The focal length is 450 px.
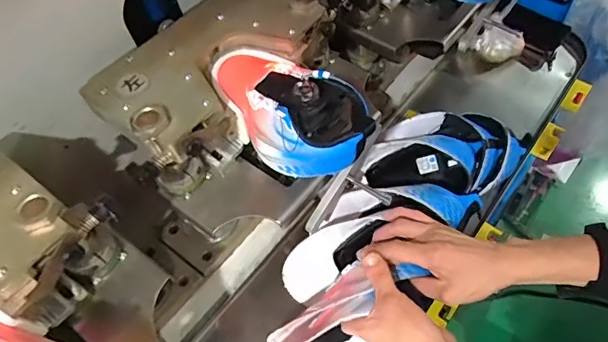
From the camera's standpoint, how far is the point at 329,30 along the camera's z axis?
0.589m

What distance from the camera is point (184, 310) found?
63.1cm

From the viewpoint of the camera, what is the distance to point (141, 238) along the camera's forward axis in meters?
0.677

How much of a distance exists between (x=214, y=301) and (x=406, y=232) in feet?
0.954

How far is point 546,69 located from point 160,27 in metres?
0.692

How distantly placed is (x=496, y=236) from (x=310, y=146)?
0.378 metres

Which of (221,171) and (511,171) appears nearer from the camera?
(221,171)

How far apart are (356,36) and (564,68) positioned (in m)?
0.433

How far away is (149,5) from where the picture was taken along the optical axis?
0.614 m

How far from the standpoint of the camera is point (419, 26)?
760 mm

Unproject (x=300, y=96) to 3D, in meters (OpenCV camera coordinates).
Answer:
(-0.001, -0.076, 0.469)

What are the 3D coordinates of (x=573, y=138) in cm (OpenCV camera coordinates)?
(74.6, -9.0, 116.4)

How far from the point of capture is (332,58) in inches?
26.29

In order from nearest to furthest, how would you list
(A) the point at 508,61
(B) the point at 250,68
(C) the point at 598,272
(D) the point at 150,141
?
(C) the point at 598,272, (D) the point at 150,141, (B) the point at 250,68, (A) the point at 508,61

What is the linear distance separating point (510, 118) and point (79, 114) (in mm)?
776

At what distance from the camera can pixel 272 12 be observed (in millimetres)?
588

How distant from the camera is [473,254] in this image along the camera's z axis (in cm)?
45.8

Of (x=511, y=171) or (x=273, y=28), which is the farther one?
(x=511, y=171)

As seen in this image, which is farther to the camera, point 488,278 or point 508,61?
point 508,61

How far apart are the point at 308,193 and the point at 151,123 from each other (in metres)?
0.187

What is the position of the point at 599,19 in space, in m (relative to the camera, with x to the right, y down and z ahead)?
(0.703, -0.362, 0.996)

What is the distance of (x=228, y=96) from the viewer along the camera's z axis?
0.545m

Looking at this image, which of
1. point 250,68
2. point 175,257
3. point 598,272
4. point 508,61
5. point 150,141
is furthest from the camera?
point 508,61
